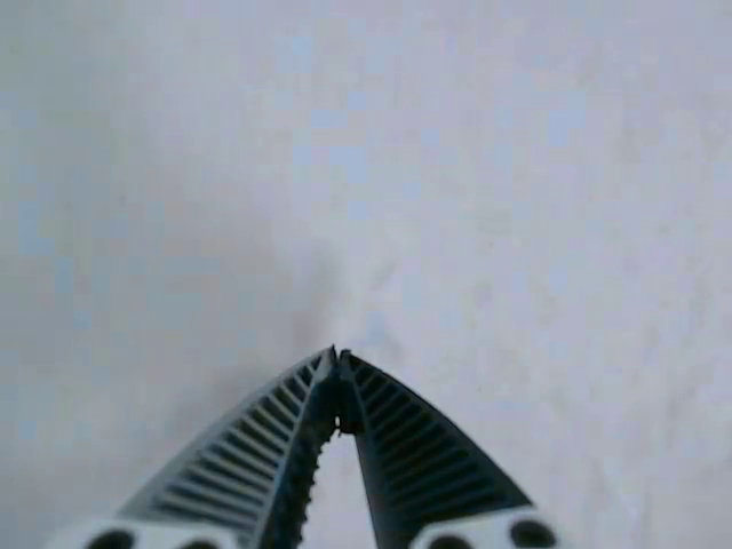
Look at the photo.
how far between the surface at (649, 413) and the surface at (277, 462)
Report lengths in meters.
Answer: 0.112
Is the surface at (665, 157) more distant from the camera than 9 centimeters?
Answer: Yes.
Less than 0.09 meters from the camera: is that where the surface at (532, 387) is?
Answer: No.
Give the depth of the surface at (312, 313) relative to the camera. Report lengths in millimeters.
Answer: 148
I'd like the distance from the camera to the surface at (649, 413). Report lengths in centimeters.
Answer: 14.8
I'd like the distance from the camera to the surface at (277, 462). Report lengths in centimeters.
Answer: 9.2
